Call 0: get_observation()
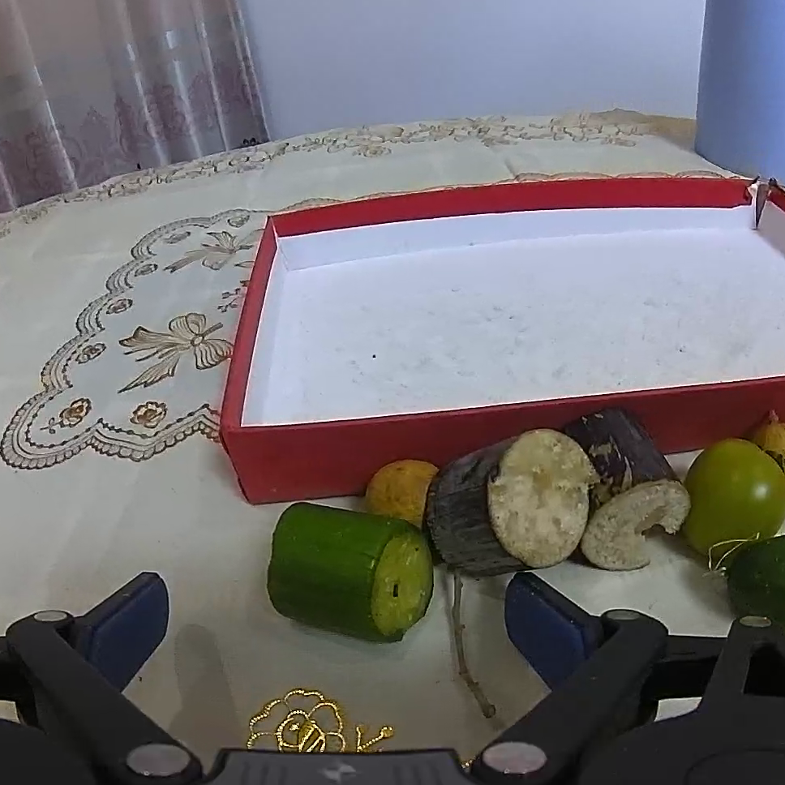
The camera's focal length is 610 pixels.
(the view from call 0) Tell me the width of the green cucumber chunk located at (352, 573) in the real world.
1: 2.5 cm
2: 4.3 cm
2
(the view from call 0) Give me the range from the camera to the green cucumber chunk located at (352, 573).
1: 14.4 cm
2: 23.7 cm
1
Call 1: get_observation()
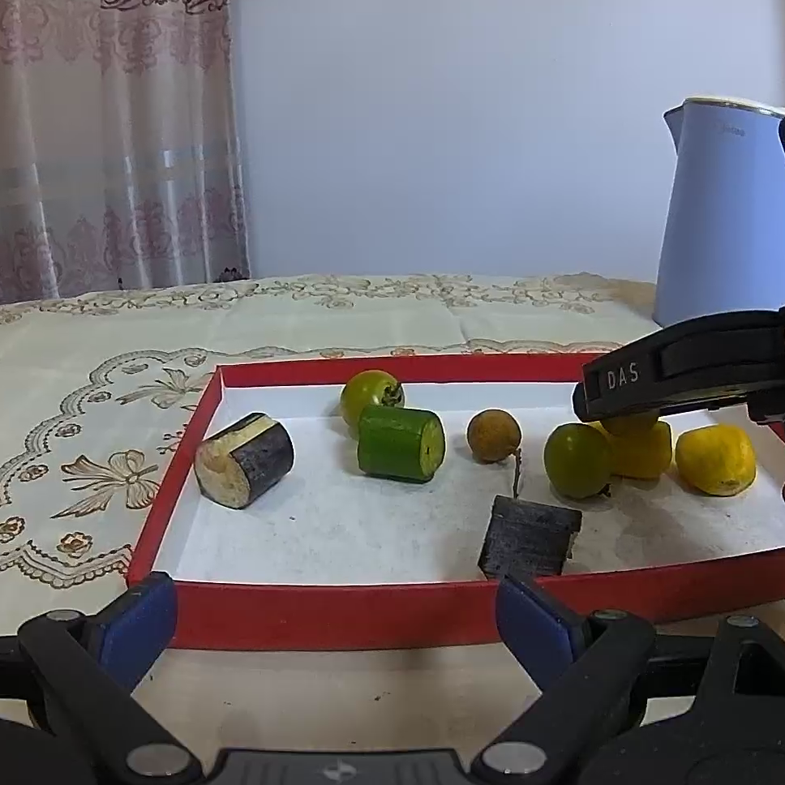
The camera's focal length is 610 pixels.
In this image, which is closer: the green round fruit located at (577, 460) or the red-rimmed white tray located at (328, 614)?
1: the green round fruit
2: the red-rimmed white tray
2
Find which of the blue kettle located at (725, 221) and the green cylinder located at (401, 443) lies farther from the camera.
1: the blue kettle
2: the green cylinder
1
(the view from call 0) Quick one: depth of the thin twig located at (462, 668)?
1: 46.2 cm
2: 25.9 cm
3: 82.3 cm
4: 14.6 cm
4
